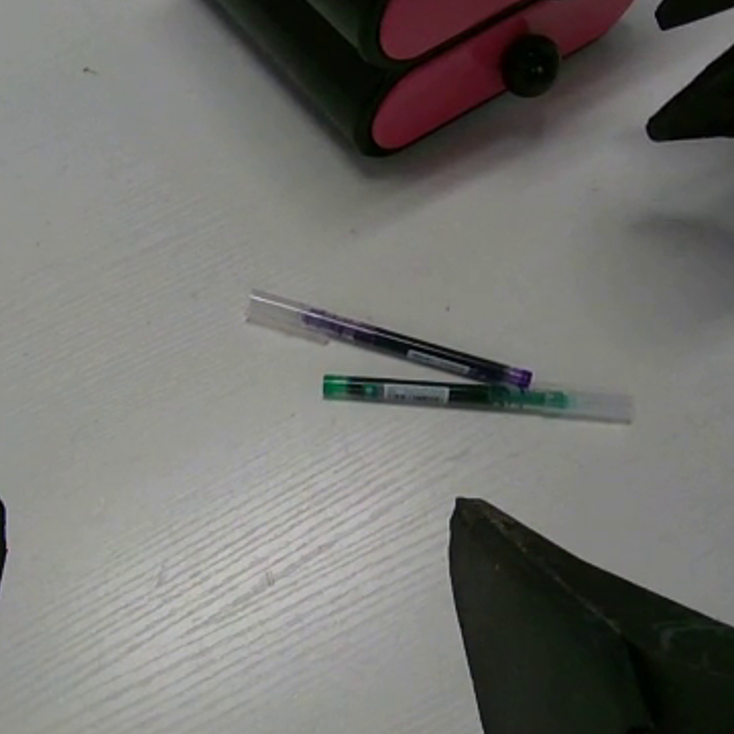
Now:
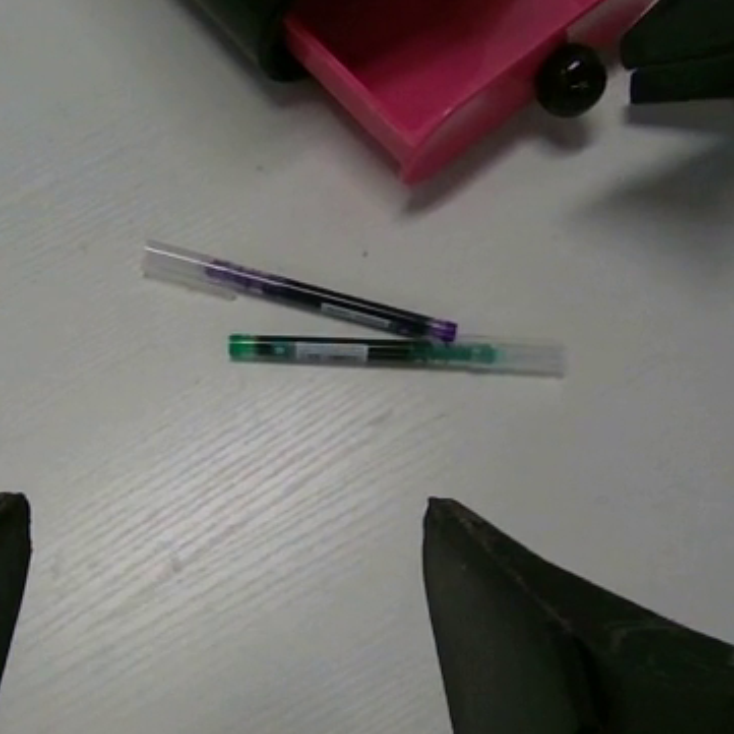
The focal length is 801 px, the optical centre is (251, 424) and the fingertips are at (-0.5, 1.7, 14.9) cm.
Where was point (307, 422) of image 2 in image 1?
[391, 456]
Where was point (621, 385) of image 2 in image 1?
[685, 432]
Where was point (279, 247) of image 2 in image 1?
[369, 299]
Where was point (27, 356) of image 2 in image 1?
[141, 388]
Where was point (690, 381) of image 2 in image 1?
out of view
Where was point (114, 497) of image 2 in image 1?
[216, 515]
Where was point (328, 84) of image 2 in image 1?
[416, 160]
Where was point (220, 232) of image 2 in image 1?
[316, 285]
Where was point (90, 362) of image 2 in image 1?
[197, 395]
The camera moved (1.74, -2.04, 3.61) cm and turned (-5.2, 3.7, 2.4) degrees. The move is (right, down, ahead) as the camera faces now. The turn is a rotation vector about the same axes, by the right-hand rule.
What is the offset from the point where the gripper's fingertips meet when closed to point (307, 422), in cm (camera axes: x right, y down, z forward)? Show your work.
In image 1: (391, 456)
Lens distortion: small
Without the rotation = (391, 456) rotated by (5.2, -3.7, -2.4) degrees = (338, 379)
Disparity in y = 379 − 422 = -43 px
Pixels from centre = 379 − 424 = -45 px
Depth = (focal length × move down − pixels from centre × move ahead) / disparity = (801 × (-2.04) − (-45) × 3.61) / (-43) = (-1634.04 − (-162.45)) / (-43) = -1471.59 / (-43) = 34.2 cm
Right of the camera = (x − centre x) × depth / focal length = (307 − 251) × 34.2 / 801 = 2.4 cm
Down from the camera = (y − centre y) × depth / focal length = (422 − 424) × 34.2 / 801 = -0.1 cm
From the fingertips = (right, down, depth) − fingertips = (2.4, -0.1, 34.2) − (-0.5, 1.7, 14.9) = (2.9, -1.8, 19.3) cm
Is that point where the fingertips would close? no
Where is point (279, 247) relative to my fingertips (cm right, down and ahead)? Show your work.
In image 1: (369, 299)
Lens distortion: small
Without the rotation = (369, 299) rotated by (5.2, -3.7, -2.4) degrees = (311, 221)
Disparity in x = 311 − 279 = 32 px
Pixels from centre = 311 − 251 = 60 px
Depth = (focal length × move right − pixels from centre × move ahead) / disparity = (801 × 1.74 − 60 × 3.61) / 32 = (1393.74 − 216.6) / 32 = 1177.14 / 32 = 36.8 cm
Right of the camera = (x − centre x) × depth / focal length = (279 − 251) × 36.8 / 801 = 1.3 cm
Down from the camera = (y − centre y) × depth / focal length = (247 − 424) × 36.8 / 801 = -8.1 cm
From the fingertips = (right, down, depth) − fingertips = (1.3, -8.1, 36.8) − (-0.5, 1.7, 14.9) = (1.8, -9.8, 21.9) cm
Is that point where the fingertips would close? no
